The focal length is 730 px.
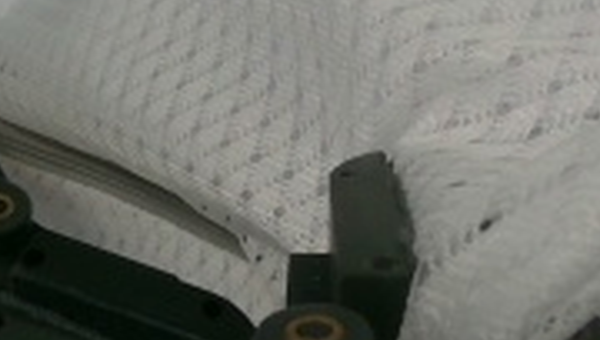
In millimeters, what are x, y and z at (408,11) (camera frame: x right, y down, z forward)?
(21, -30, 137)

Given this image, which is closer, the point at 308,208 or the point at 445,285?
the point at 445,285

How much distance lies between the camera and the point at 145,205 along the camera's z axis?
0.17 meters

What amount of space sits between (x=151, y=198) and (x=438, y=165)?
0.09 m

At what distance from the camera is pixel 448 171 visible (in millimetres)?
96

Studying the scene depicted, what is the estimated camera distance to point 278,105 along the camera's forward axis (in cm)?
14.7

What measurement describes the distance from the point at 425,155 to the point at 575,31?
35 mm

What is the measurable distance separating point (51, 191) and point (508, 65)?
13.3 cm

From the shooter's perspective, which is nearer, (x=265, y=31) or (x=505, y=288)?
(x=505, y=288)

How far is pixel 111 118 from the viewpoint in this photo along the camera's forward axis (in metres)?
0.17

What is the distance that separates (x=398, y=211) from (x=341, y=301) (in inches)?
0.61

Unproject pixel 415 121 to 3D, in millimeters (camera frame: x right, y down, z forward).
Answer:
(19, -8, 117)

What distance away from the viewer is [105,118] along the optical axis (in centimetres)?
17.0

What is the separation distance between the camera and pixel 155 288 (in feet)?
0.29

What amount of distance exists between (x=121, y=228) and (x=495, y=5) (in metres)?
0.10

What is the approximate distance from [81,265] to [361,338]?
0.04 metres

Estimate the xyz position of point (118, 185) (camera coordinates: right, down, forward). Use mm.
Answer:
(-44, 4, 177)

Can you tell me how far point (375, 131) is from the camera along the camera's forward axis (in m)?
0.12

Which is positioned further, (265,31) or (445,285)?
(265,31)

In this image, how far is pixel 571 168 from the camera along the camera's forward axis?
85 mm

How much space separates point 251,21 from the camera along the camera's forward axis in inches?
6.55
